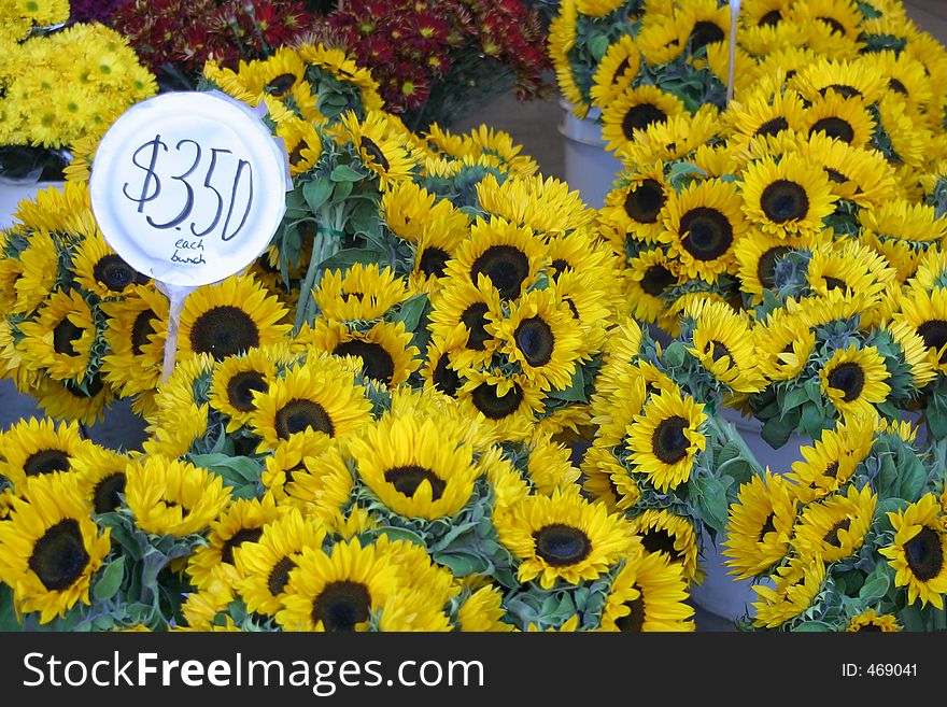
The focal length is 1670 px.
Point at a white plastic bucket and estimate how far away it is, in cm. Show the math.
Position in the image: (712, 561)
Opposite edges: (717, 614), (760, 423)
Size in the image = √((760 - 717)² + (614 - 423)²) = 196 px
Actual size ≈ 21.5 cm
Distance = focal length · actual size / size in the image = 1670 · 21.5 / 196 = 183.2 cm
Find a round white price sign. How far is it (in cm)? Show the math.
Position in the image: (188, 186)
Opposite edges: (94, 210), (287, 165)
Size in the image = √((287 - 94)² + (210 - 165)²) = 198 px
Actual size ≈ 17.8 cm
Distance = focal length · actual size / size in the image = 1670 · 17.8 / 198 = 150.1 cm
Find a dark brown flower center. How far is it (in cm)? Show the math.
Position in the image: (59, 555)
Opposite edges: (50, 591), (71, 518)
Size in the image = √((71 - 50)² + (591 - 518)²) = 76 px
Actual size ≈ 5.7 cm
Distance = focal length · actual size / size in the image = 1670 · 5.7 / 76 = 125.2 cm
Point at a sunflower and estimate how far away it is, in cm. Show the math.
Position in the image: (351, 593)
Opposite edges: (286, 584), (446, 617)
Size in the image = √((446 - 286)² + (617 - 584)²) = 163 px
Actual size ≈ 11.7 cm
Distance = focal length · actual size / size in the image = 1670 · 11.7 / 163 = 119.9 cm
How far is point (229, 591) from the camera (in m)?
1.23
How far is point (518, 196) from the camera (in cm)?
170.6
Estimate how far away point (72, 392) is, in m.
1.75
